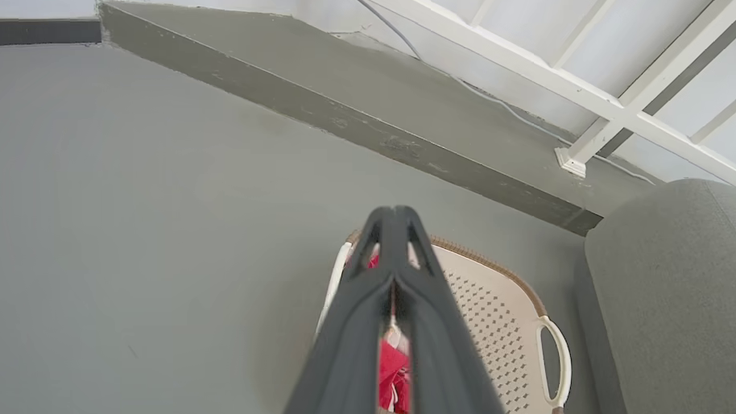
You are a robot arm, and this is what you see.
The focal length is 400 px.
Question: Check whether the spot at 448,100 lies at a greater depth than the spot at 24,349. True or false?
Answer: True

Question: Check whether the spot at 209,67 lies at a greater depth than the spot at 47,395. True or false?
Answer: True

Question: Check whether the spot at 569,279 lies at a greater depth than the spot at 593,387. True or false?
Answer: True

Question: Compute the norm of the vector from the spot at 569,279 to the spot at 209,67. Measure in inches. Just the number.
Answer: 32.6

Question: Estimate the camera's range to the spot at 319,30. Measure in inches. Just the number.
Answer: 34.9

